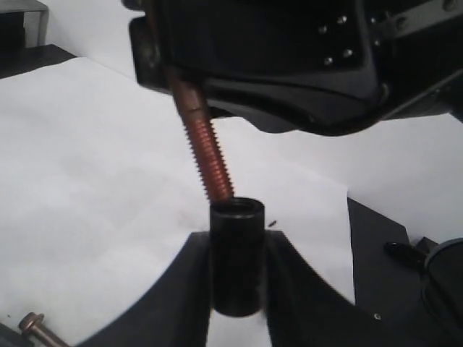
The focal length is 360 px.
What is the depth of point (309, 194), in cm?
61.8
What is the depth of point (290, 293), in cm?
7.8
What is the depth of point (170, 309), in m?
0.073
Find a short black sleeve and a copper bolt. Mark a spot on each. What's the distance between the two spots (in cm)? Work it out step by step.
Short black sleeve: at (238, 261), depth ~ 10.4 cm
Copper bolt: at (206, 148), depth ~ 11.4 cm
Offset in the image plane ~ 3.5 cm
Depth offset = 11.4 - 10.4 = 1.0 cm
Straight-line distance = sqrt(offset in the image plane**2 + depth offset**2) = sqrt(3.5**2 + 1.0**2) = 3.6 cm
